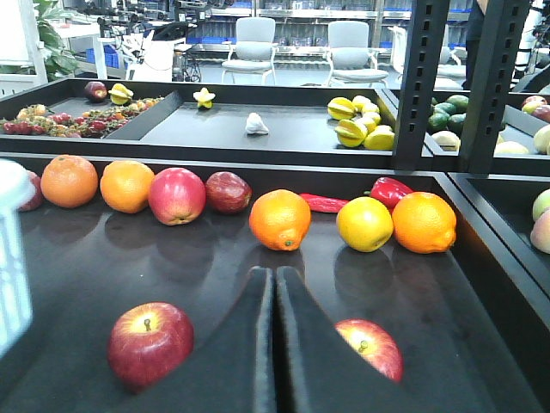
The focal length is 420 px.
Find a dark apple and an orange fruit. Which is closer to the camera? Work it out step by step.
Dark apple: pixel (151, 339), depth ≈ 38.2 cm
Orange fruit: pixel (279, 219), depth ≈ 59.4 cm
Depths: 38.2 < 59.4
Answer: dark apple
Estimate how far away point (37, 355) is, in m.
0.447
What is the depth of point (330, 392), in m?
0.061
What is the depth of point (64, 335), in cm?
47.4
